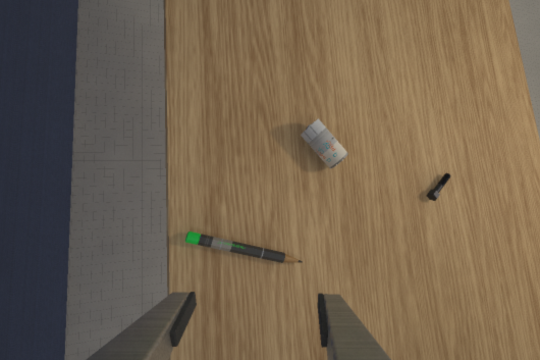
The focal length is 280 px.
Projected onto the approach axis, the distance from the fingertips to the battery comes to 22.0 cm.
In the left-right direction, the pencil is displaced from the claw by 4.2 cm to the left.
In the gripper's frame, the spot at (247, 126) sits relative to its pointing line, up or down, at 1.9 cm up.
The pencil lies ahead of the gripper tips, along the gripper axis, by 15.8 cm.
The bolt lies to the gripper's right.
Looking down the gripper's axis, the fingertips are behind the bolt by 25.8 cm.
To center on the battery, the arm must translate right.
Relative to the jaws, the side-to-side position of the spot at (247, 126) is 4.0 cm to the left.
